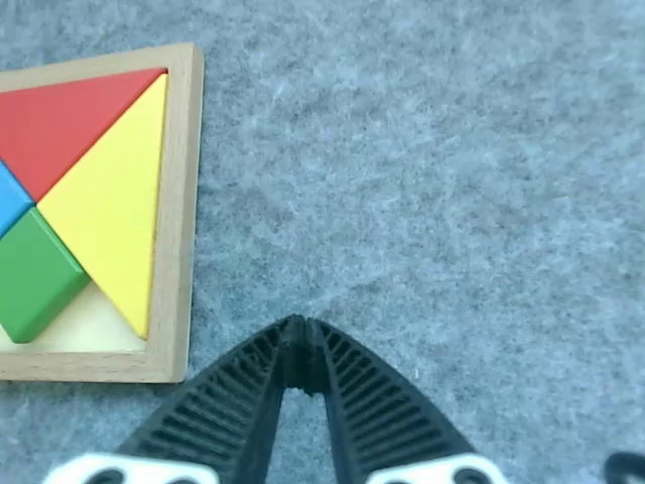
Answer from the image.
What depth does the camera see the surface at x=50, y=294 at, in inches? 6.1 inches.
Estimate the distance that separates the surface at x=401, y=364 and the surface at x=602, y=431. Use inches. About 2.2 inches apart.
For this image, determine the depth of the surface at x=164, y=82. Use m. Roughly 0.164 meters from the viewpoint.
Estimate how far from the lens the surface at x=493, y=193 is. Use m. Approximately 0.141 meters.
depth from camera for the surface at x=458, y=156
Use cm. About 14.5 centimeters from the camera.
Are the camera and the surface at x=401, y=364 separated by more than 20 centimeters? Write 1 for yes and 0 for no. 0
